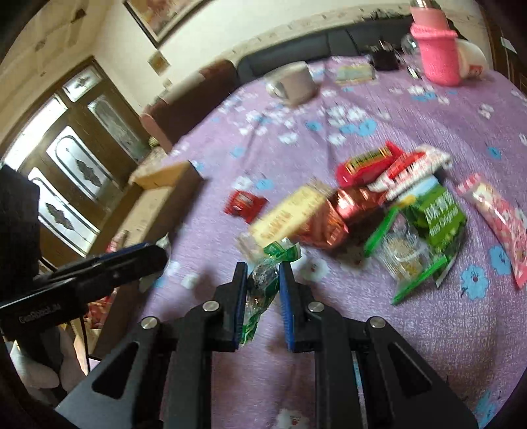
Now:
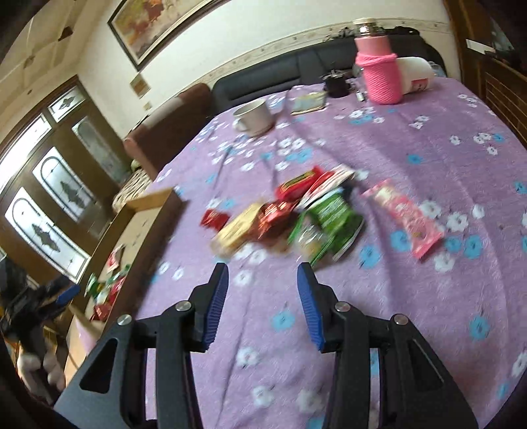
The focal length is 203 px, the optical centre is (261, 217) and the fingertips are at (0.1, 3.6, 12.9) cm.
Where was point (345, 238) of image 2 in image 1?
[450, 254]
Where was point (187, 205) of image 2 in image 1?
[206, 184]
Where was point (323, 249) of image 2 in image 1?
[428, 270]
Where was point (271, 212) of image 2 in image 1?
[349, 203]
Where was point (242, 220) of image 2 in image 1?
[289, 211]
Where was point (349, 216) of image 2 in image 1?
[461, 222]
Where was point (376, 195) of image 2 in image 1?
[474, 193]
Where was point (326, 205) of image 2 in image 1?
[432, 202]
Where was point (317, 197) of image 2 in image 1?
[406, 186]
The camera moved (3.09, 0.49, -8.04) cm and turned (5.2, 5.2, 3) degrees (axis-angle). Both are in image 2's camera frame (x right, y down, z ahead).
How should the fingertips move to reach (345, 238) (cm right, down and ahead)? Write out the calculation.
Match in image 1: (450, 254)
Lens distortion: too large to triangulate
Estimated depth ≈ 16.4 cm
Right of the camera ≈ 7.2 cm
Down from the camera ≈ 1.8 cm
Offset = (right, down, depth) - fingertips = (7.2, 1.8, 16.4) - (0.1, 3.6, 12.9) = (7.1, -1.8, 3.5) cm
Between the fingers? no
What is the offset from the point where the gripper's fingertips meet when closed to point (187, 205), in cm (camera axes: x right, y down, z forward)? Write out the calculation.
Match in image 1: (206, 184)
Lens distortion: small
Corrected for the turn = (206, 184) rotated by (-5.2, -5.2, -3) degrees = (185, 205)
Disparity in x = 185 - 187 = -2 px, too small to triangulate
Estimated depth ≈ 35.2 cm
Right of the camera ≈ -13.6 cm
Down from the camera ≈ -2.2 cm
Offset = (right, down, depth) - fingertips = (-13.6, -2.2, 35.2) - (0.1, 3.6, 12.9) = (-13.7, -5.8, 22.3) cm
Between the fingers? no
